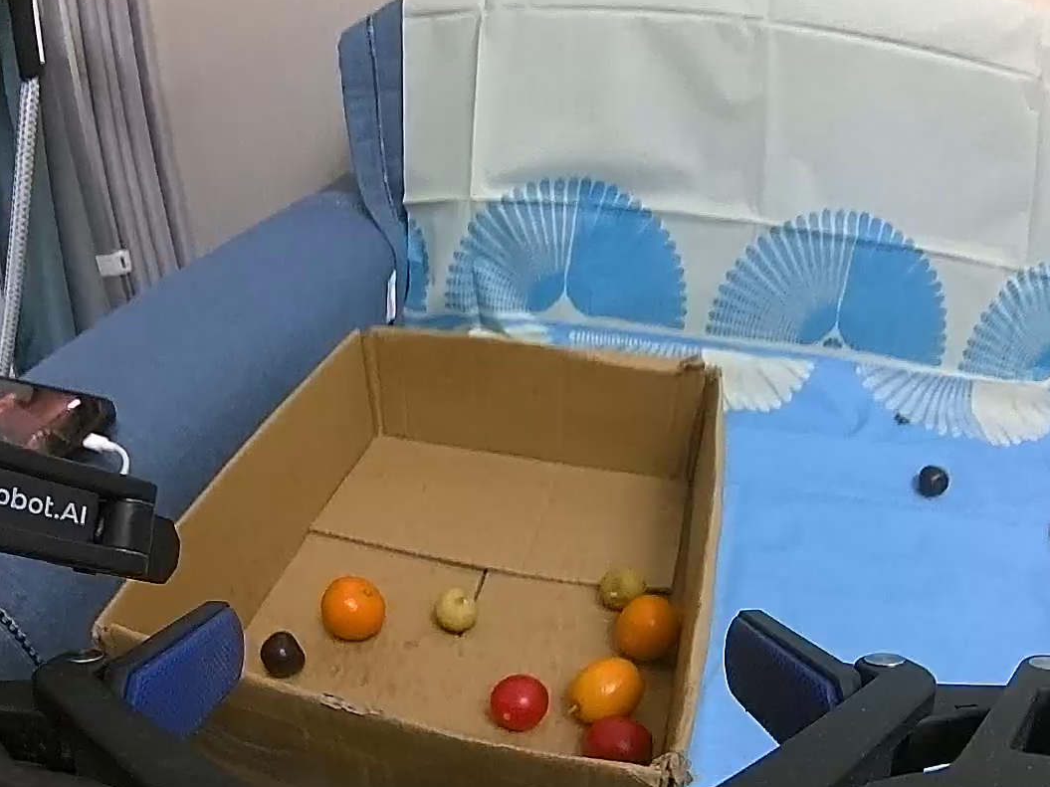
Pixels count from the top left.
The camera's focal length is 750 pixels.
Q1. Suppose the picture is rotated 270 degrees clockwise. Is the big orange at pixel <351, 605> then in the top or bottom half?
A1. Bottom

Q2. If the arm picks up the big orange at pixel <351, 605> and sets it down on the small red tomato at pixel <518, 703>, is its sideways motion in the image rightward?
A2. Yes

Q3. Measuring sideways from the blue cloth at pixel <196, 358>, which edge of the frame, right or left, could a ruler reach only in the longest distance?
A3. Right

